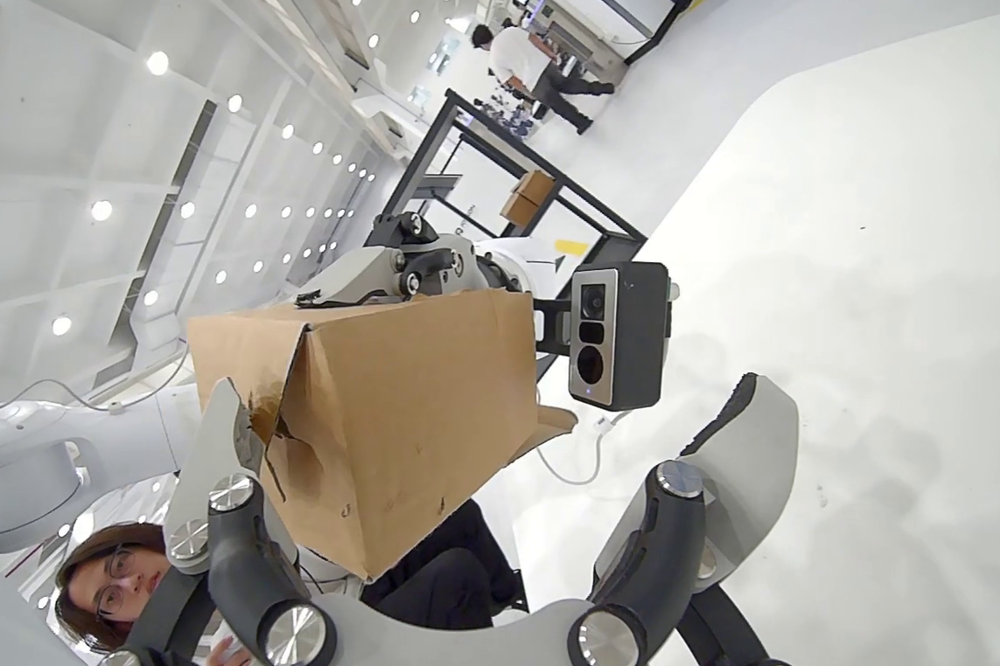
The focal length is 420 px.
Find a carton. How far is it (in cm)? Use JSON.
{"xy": [399, 427], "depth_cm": 13.0}
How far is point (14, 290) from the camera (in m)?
3.099
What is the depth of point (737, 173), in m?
0.449
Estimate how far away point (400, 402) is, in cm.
13.0
